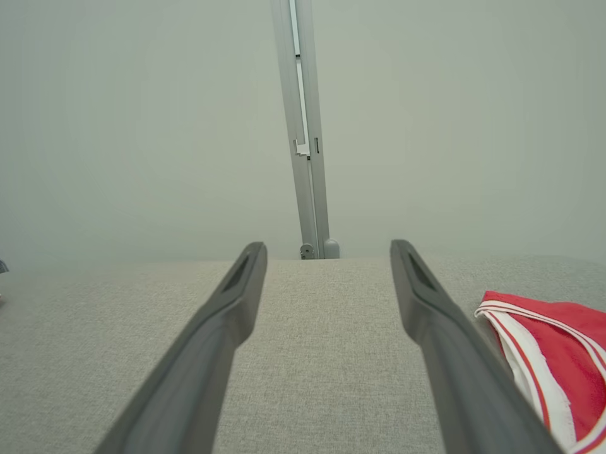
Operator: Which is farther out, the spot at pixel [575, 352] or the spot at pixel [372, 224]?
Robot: the spot at pixel [372, 224]
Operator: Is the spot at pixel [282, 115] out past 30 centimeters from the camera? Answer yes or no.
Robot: yes
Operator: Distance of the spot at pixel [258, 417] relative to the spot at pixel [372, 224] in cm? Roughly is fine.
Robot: 60 centimeters
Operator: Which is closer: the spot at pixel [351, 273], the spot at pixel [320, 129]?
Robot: the spot at pixel [351, 273]
